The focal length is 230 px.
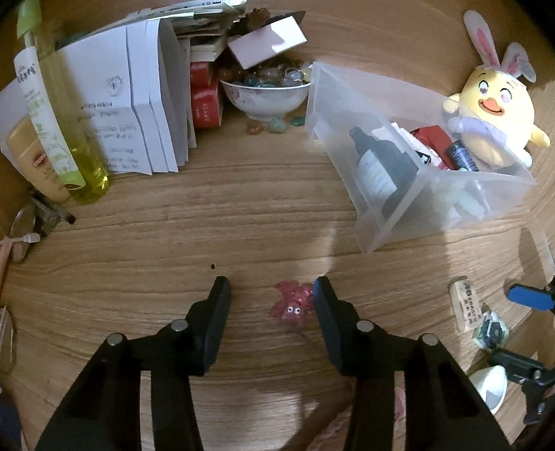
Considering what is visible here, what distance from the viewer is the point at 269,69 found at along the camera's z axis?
0.595 feet

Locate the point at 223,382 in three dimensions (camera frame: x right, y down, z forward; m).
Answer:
(-0.028, 0.082, 0.095)

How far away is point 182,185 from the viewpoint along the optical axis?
0.566 ft

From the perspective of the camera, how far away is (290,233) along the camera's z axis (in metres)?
0.15

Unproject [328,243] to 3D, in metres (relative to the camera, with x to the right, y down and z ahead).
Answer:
(0.034, 0.012, 0.150)

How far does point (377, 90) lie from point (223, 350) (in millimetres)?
269

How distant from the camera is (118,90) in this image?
0.354ft

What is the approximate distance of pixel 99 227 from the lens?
0.14 meters

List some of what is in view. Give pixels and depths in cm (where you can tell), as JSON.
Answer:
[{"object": "cable", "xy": [12, 238]}, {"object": "yellow-green bottle", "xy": [53, 110]}, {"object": "yellow chick plush", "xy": [494, 110]}, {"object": "small pink charm", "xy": [292, 306], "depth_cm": 12.0}]

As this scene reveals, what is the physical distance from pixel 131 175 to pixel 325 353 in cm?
21.4

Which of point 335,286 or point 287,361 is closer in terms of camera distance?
point 287,361

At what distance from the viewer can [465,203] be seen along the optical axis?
12.3cm

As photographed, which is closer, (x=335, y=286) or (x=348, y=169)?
(x=335, y=286)

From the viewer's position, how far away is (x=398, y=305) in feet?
0.41

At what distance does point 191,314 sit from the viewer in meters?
0.08

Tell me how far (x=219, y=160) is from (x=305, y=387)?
7.33 inches

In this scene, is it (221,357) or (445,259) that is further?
(445,259)

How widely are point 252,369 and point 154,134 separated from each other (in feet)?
0.56
